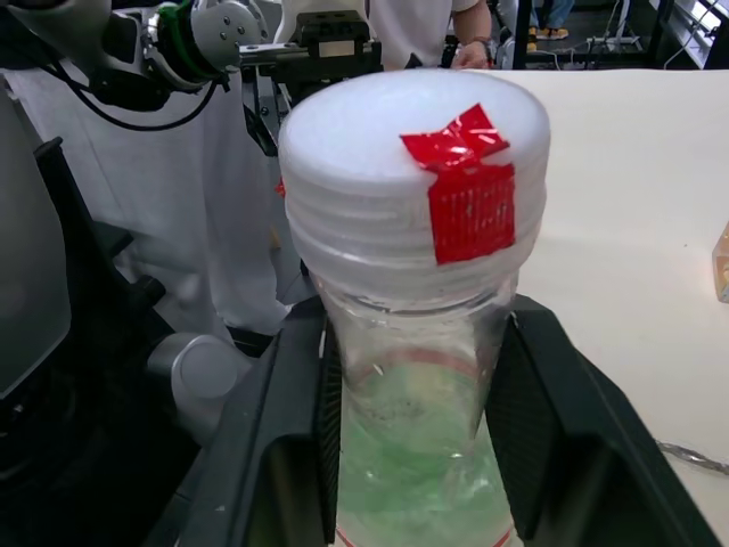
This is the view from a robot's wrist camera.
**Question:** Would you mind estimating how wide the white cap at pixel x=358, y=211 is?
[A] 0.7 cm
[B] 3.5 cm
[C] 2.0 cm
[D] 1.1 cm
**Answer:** B

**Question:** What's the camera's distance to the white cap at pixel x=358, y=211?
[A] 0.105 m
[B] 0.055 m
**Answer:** B

